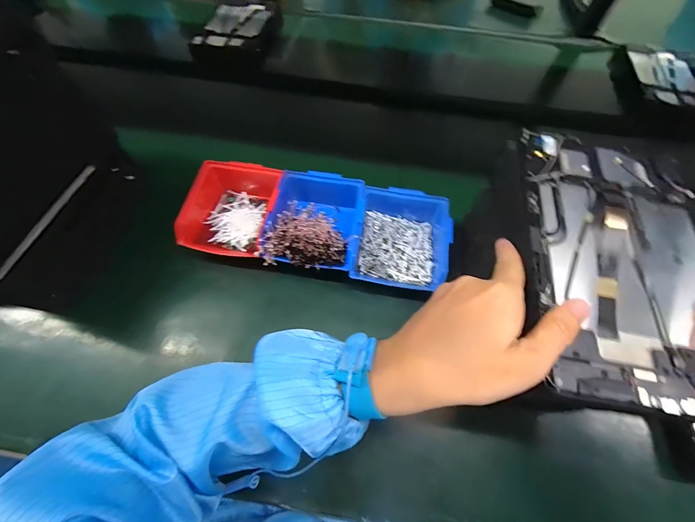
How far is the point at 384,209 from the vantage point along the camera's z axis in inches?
18.28

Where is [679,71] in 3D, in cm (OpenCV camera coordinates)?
(76.7, -43.8, 68.2)

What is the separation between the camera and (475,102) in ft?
3.836

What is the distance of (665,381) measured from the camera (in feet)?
0.641

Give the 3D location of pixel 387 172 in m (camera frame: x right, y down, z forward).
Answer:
(0.184, -0.411, 1.372)

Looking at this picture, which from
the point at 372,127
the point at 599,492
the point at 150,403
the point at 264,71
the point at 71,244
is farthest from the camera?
the point at 372,127

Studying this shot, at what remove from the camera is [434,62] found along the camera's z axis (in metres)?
1.173

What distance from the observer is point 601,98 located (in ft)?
2.381

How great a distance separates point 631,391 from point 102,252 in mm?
722

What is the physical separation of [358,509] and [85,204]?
527 millimetres

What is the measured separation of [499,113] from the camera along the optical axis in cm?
113.0

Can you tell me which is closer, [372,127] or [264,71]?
[264,71]

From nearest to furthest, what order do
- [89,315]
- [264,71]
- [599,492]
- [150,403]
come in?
[150,403] → [599,492] → [89,315] → [264,71]

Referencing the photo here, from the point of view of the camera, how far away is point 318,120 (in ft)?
3.593

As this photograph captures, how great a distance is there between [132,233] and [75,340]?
255mm

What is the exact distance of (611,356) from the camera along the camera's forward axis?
0.201 m

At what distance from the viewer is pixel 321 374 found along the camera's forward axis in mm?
199

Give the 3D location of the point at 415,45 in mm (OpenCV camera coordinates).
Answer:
(257, -813, 1115)

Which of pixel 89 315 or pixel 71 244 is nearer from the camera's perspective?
pixel 71 244

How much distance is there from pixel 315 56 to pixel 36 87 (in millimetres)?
962

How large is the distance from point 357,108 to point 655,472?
1236 mm

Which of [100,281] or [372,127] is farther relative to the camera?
[372,127]

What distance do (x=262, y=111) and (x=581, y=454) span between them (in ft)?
3.348
